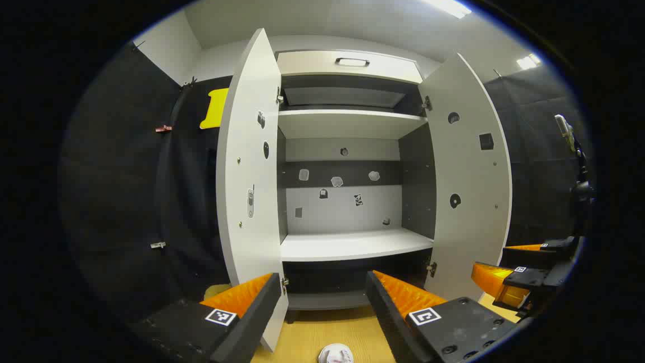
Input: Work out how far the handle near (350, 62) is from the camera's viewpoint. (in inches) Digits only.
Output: 19.6
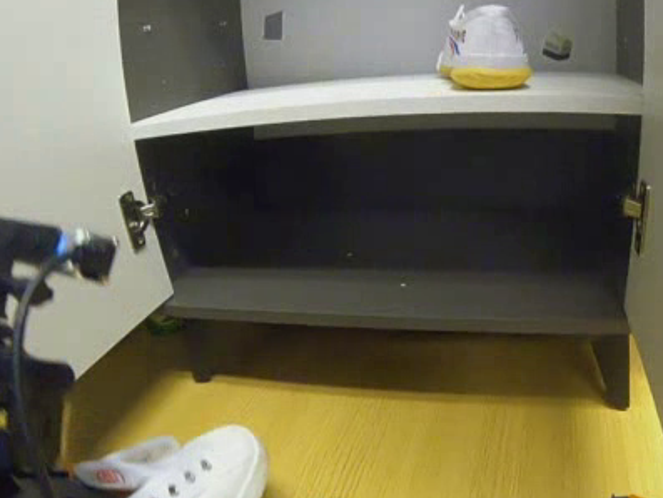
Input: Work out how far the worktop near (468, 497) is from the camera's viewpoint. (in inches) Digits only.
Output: 15.2
